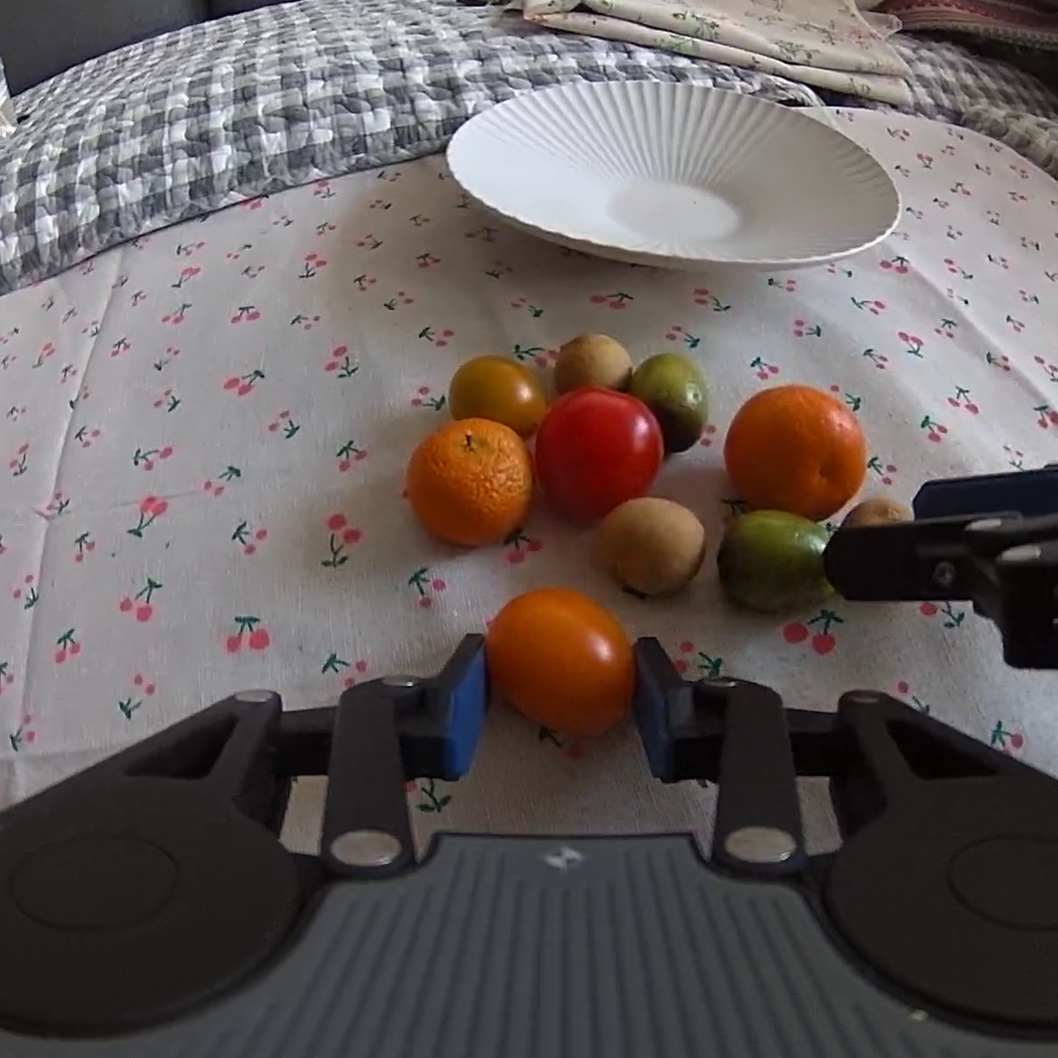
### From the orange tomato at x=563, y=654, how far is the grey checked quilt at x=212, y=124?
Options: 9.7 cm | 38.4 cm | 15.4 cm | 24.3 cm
38.4 cm

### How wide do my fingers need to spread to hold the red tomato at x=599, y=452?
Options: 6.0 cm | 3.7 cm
3.7 cm

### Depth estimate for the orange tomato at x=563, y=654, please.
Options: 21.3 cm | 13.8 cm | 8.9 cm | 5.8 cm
13.8 cm

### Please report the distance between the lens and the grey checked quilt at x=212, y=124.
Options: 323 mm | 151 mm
323 mm

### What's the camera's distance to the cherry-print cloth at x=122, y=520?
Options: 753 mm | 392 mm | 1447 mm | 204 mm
204 mm

